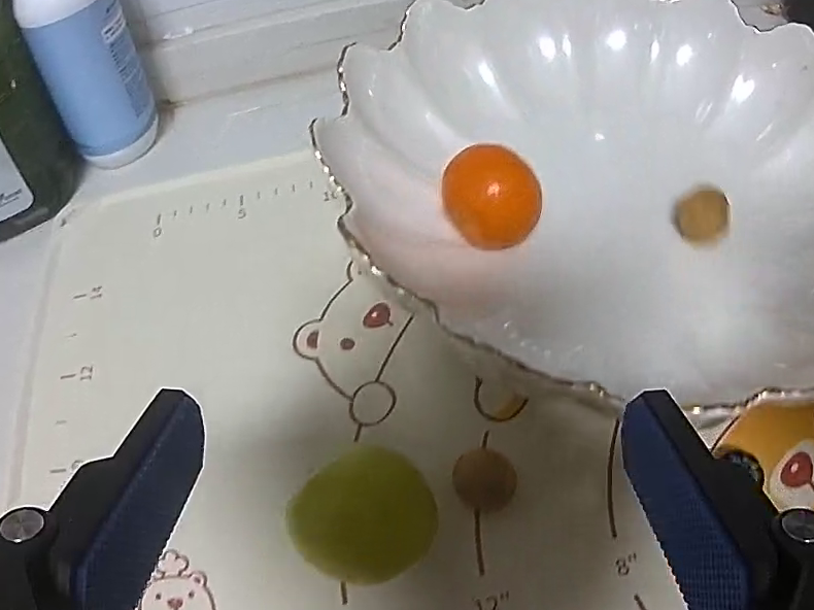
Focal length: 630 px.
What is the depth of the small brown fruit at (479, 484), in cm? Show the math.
Physical size ≈ 2.3 cm
Opposite edges: (461, 503), (507, 457)
Size in the image = √((507 - 461)² + (503 - 457)²) = 65 px
Depth = focal length · physical size / size in the image = 630 · 2.3 / 65 = 22.3 cm
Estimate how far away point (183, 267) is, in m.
0.308
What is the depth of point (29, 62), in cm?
30.0
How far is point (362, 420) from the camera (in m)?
0.244
